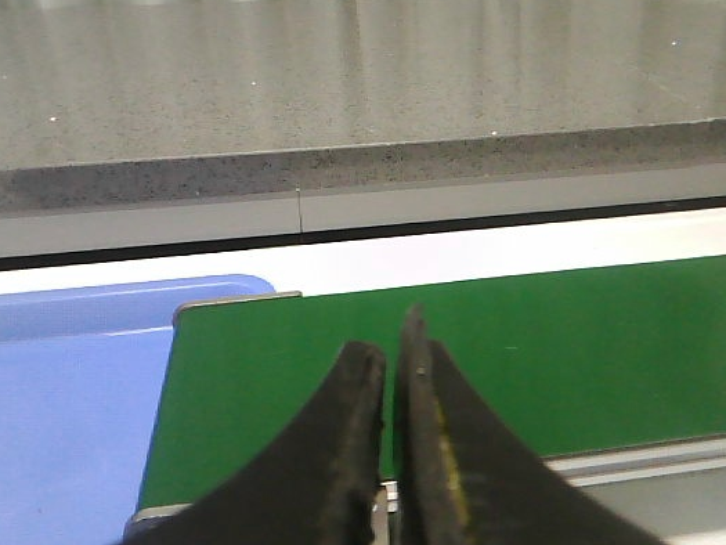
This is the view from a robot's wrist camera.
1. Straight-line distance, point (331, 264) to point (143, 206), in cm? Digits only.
16.9
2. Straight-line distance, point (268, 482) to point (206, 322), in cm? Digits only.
35.8
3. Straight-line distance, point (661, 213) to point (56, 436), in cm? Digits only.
53.8
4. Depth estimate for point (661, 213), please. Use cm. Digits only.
63.8
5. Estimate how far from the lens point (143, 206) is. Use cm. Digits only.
59.3
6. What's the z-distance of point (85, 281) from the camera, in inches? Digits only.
23.2
